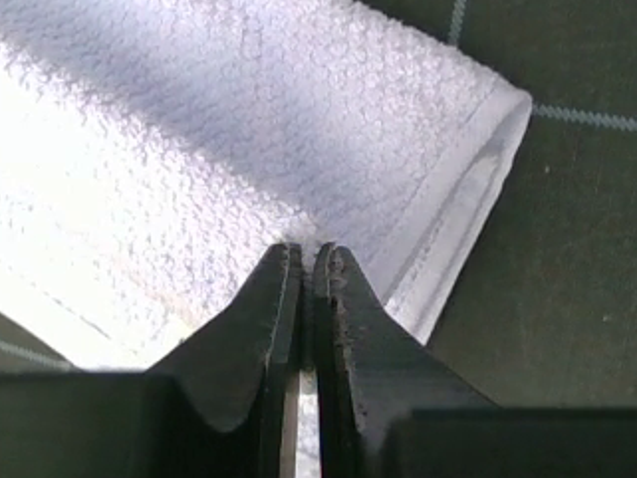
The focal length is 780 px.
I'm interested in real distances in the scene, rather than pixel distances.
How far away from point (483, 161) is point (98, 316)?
0.430 ft

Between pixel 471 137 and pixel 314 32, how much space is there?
5.3 centimetres

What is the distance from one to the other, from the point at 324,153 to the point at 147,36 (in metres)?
0.063

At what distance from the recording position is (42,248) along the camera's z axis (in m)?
0.254

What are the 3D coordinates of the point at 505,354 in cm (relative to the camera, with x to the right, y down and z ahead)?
(5.1, 3.1, 21.4)

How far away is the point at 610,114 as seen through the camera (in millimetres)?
199

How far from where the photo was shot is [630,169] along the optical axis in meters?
0.198

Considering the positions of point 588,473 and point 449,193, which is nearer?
point 588,473

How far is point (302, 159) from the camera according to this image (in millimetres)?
211

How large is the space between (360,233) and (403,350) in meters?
0.108

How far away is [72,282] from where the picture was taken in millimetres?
252

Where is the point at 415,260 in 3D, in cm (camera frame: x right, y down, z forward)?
(2.5, 0.5, 19.9)

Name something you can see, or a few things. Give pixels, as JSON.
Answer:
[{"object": "towel", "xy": [141, 139]}]

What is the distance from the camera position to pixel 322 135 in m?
0.211

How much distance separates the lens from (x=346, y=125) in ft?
0.688

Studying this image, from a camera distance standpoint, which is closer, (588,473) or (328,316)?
(588,473)

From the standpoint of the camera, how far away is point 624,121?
198 millimetres

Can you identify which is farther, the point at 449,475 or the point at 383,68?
the point at 383,68
